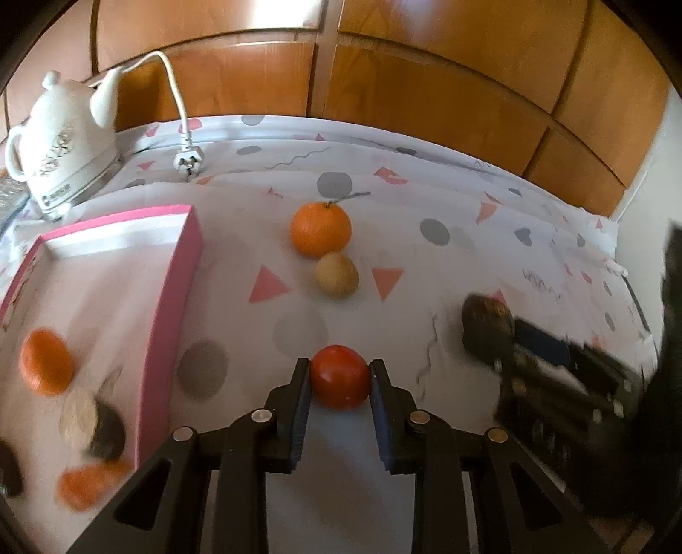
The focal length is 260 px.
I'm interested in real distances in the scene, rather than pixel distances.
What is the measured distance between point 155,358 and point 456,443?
0.388ft

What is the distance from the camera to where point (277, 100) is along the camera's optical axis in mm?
273

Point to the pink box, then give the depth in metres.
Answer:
[171, 307], 0.112 metres

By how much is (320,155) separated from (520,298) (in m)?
0.253

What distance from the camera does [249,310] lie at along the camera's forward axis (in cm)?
14.0

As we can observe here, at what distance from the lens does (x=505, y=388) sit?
88 millimetres

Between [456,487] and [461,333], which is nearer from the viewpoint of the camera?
[456,487]

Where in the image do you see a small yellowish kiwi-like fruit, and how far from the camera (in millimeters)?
(337, 275), 145 millimeters

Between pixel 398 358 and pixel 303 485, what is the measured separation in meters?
0.084

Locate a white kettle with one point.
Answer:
(60,141)

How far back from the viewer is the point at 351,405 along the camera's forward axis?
0.358ft

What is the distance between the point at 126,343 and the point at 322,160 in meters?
0.251

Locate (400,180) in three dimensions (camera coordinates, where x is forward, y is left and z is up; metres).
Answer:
(0.220, -0.057, 0.107)

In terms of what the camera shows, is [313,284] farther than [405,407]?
Yes

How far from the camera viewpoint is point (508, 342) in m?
0.122

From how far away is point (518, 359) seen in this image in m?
0.103

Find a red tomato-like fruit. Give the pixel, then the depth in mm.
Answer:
[340,377], 106 mm

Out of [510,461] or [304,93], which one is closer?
[510,461]

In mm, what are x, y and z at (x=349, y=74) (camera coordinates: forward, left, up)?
(248, -14, 289)

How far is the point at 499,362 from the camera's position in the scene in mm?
116

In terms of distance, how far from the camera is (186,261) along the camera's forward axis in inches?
5.26
